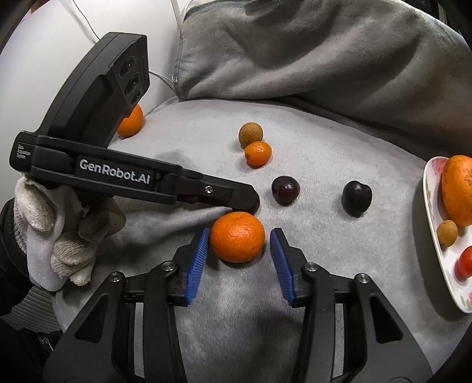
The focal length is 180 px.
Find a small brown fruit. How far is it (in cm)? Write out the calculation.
Pixel: (251, 132)
Opposite edges: (238, 139), (261, 128)
Apparent size = sqrt((261 - 238)**2 + (139 - 128)**2) = 25 px
Physical size ~ 2.7 cm
Depth = focal length * physical size / apparent size = 180 * 2.7 / 25 = 19.4 cm
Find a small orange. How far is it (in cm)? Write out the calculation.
Pixel: (236, 234)
Opposite edges: (209, 237), (264, 237)
Apparent size = 264 - 209 = 55 px
Physical size ~ 3.6 cm
Depth = focal length * physical size / apparent size = 180 * 3.6 / 55 = 11.8 cm
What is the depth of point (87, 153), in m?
0.05
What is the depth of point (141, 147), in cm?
25.4
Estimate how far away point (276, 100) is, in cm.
26.2
